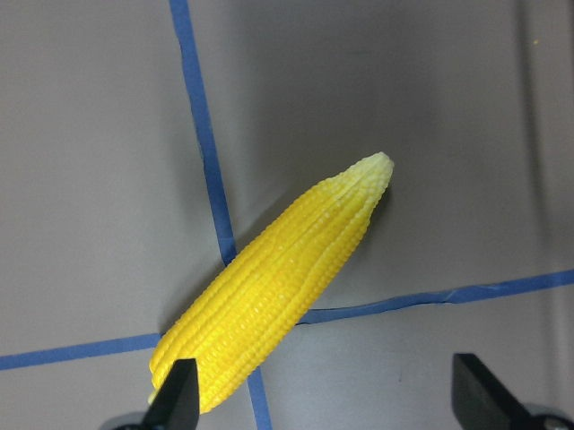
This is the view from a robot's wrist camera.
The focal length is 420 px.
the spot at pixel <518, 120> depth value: 24.7 cm
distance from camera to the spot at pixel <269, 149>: 24.9 cm
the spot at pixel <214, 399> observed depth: 23.1 cm
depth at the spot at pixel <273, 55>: 23.9 cm
